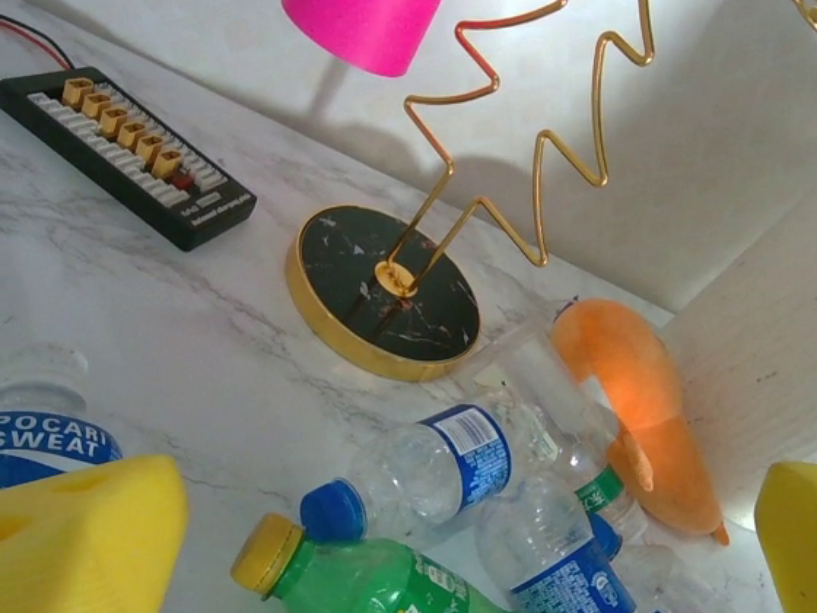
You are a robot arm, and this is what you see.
From the tips of the fingers, how far is it to the blue-capped bottle at (x=432, y=467)?
Around 8.0 inches.
If I wanted my jaws lined up with the Pocari Sweat bottle at (x=540, y=550), how far would I slide sideways?
1.5 inches right.
I need the approach-axis distance from the fingertips to the yellow cap.
Around 3.3 inches.
What lateral offset separates the green bottle at (x=368, y=602) from the gripper's fingertips?
1.6 inches left.
sideways + vertical offset from gripper axis to the yellow cap
3.1 inches left, then 4.8 inches down.
Teleop check — nudging the hand 10 inches forward, would it still be short of the Pocari Sweat bottle at (x=540, y=550)?
No.
Project the fingertip-to-green bottle at (x=368, y=602) vector onto the approach axis: how long is it?
Around 2.8 inches.
